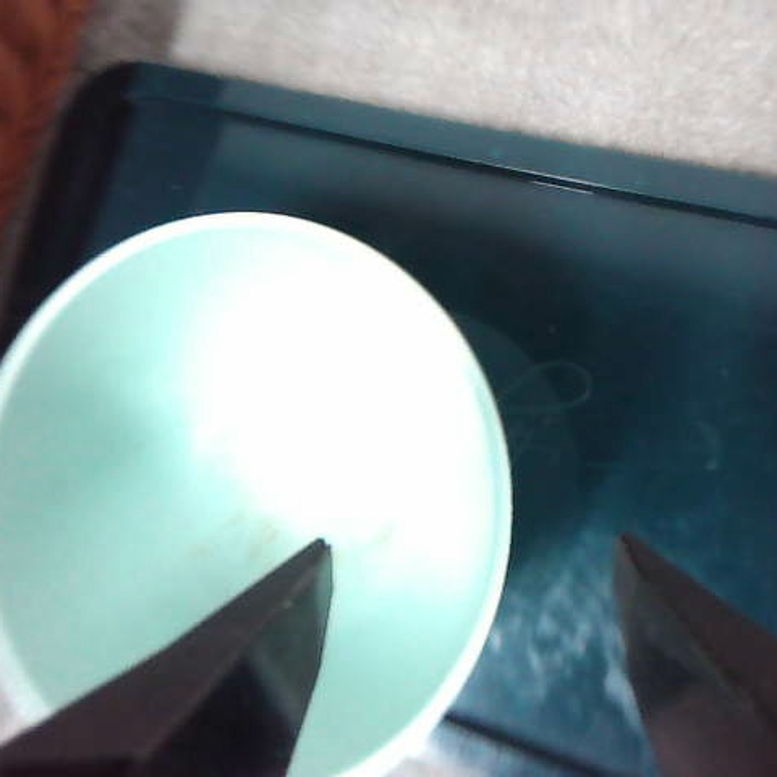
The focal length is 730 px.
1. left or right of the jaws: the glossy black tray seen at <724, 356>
right
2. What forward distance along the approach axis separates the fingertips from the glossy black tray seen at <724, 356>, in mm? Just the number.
68
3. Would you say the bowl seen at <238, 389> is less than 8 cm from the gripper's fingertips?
no
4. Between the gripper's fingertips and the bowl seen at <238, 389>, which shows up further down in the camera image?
the gripper's fingertips
